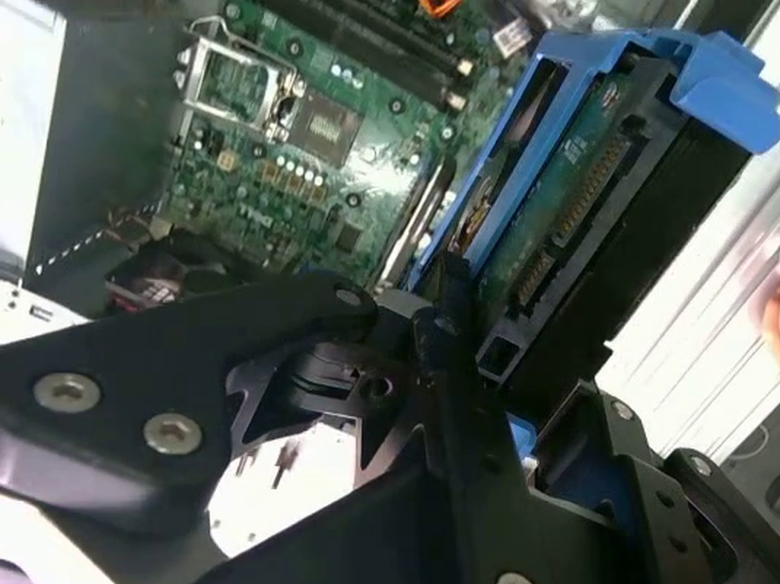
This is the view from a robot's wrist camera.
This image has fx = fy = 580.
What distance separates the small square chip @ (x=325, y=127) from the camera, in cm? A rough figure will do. 40
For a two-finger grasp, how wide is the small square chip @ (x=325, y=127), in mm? 42
